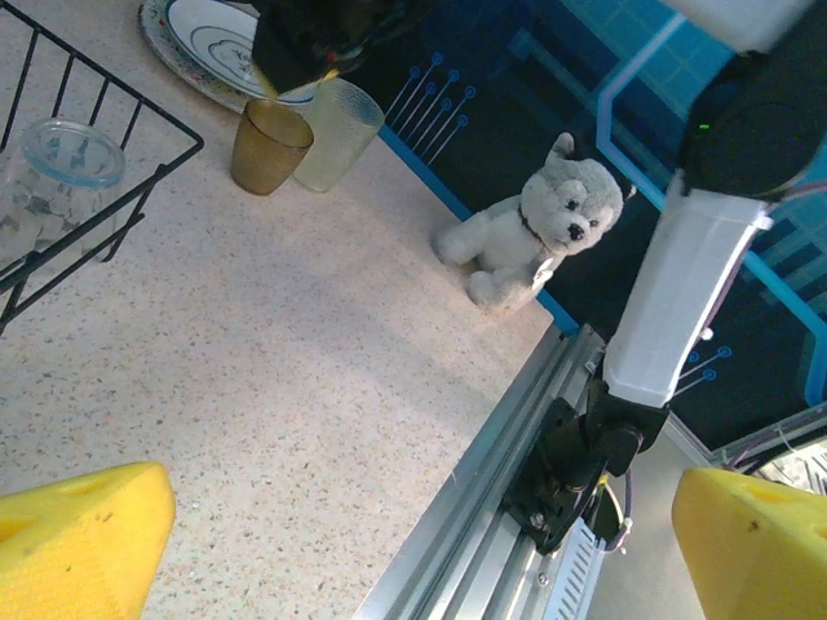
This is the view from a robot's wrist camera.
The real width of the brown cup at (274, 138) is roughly 0.06 m.
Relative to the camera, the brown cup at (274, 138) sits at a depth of 0.48 m.
